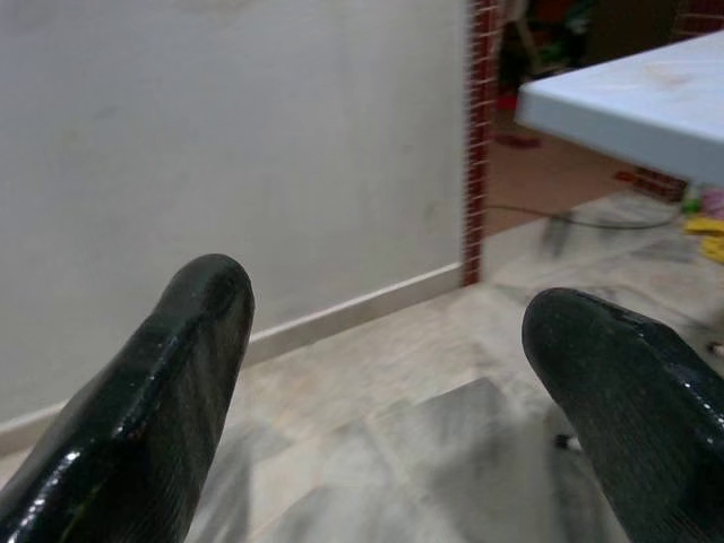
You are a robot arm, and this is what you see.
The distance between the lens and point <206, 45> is 881 millimeters.
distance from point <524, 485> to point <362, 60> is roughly 935 millimeters
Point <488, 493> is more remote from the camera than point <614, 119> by 444 millimeters.
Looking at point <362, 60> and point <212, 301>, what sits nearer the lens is point <212, 301>.
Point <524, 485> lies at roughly 906 millimeters from the camera.
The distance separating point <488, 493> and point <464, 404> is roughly 206 millimeters.
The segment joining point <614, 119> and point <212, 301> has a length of 492 millimeters.
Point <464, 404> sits 1063 millimeters from the camera.
